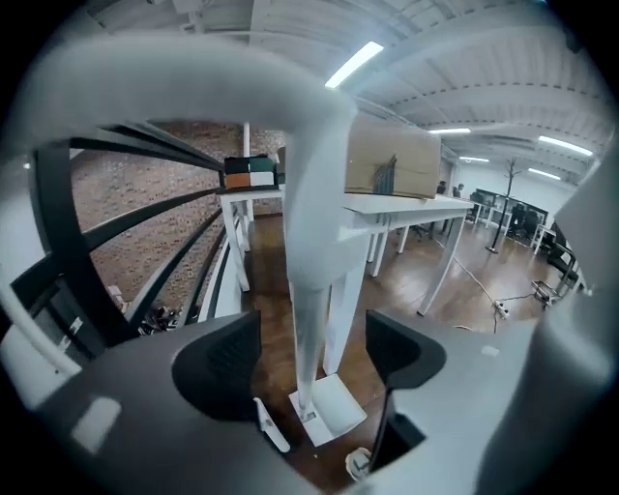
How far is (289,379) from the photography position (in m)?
0.54

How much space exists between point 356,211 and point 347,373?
76.8cm

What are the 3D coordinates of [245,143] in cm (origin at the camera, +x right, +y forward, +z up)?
(-112.3, 206.7, 175.7)

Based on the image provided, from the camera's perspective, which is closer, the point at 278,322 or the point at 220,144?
the point at 278,322

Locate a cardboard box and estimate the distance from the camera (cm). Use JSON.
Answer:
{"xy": [392, 162], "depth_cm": 20.6}

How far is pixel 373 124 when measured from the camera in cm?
18.3

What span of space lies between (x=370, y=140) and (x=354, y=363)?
88.3 cm

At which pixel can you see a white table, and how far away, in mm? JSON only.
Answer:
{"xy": [405, 207], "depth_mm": 224}

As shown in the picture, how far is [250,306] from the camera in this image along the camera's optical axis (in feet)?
3.02

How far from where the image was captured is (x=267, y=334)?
747 millimetres

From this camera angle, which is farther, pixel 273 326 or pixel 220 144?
pixel 220 144

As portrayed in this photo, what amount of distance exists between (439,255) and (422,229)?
95.3cm

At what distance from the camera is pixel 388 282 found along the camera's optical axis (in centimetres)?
117.2

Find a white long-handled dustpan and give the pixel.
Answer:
(334, 412)

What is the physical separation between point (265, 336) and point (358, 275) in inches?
28.95

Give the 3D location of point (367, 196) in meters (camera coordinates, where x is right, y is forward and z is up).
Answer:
(0.089, 0.218, 0.079)

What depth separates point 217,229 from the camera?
2.53 metres

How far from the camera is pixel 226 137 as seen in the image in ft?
6.50

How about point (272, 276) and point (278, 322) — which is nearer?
point (278, 322)

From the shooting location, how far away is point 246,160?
0.74 meters
